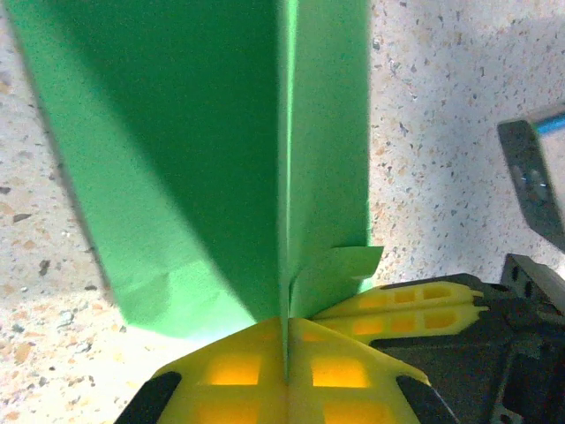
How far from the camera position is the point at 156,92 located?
0.278 feet

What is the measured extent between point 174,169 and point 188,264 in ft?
0.10

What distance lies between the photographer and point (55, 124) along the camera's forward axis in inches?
3.17

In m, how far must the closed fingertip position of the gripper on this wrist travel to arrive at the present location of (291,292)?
0.03

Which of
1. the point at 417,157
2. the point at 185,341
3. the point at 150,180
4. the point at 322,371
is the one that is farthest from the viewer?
the point at 417,157

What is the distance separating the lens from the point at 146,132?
8.8 centimetres

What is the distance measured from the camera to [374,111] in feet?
0.42

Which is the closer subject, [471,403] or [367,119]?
[471,403]

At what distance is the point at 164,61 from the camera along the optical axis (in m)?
0.08

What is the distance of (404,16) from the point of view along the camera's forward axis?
122mm

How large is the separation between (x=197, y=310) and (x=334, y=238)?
2.20 inches

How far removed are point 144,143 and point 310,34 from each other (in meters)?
0.06

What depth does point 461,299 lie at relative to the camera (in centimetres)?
12.0

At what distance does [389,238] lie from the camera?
0.15 metres

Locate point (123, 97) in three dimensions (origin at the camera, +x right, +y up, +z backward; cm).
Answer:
(-3.9, 2.8, -8.3)

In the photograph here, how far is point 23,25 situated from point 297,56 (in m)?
0.07

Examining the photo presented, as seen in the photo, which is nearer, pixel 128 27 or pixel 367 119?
pixel 128 27

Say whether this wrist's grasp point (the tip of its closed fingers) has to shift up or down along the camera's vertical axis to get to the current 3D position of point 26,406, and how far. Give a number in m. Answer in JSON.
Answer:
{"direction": "down", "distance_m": 0.021}

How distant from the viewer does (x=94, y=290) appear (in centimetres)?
9.6

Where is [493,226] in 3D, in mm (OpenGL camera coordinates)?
(119, -9, -192)

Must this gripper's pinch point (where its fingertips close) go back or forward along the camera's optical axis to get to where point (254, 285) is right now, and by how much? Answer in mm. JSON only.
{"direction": "forward", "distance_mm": 25}

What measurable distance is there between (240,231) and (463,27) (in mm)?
122

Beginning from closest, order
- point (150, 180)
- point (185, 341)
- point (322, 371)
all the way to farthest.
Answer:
point (322, 371) < point (150, 180) < point (185, 341)

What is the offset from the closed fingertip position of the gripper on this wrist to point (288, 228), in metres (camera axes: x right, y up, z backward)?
(0.001, 0.029, -0.024)

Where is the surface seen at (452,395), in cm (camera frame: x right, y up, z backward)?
(4.9, -5.3, -9.9)

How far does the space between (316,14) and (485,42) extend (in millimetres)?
91

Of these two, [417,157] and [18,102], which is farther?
[417,157]
